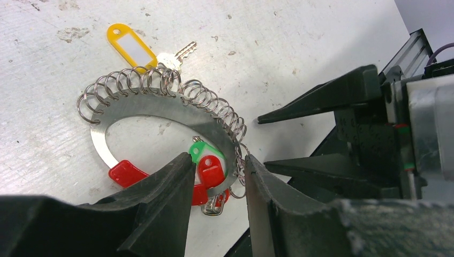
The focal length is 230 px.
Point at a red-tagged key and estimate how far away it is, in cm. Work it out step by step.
Location: (127, 175)
Edge pixels: (120, 184), (133, 165)
Size in pixels = √((133 − 120)² + (184 − 165)²) = 23 px
Actual size ≈ 1.6 cm
Distance = focal length × actual size ÷ size in pixels = 230 × 1.6 ÷ 23 = 16.0 cm
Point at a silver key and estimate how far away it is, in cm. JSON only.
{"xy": [171, 60], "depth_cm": 21.5}
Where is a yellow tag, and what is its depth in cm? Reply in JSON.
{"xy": [123, 38], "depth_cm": 19.5}
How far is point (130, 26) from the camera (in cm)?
20.1
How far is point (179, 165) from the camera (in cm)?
11.7
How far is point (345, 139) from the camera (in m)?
0.220
